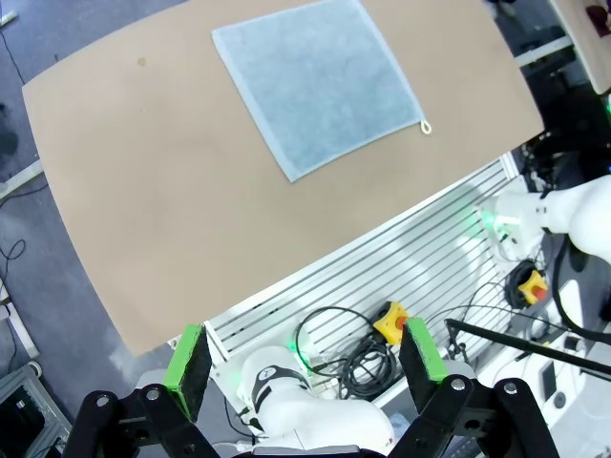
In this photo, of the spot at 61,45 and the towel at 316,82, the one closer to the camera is the towel at 316,82.
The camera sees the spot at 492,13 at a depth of 185 centimetres.
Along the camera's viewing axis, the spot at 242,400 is 72 centimetres out.
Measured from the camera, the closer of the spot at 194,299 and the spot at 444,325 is the spot at 194,299.
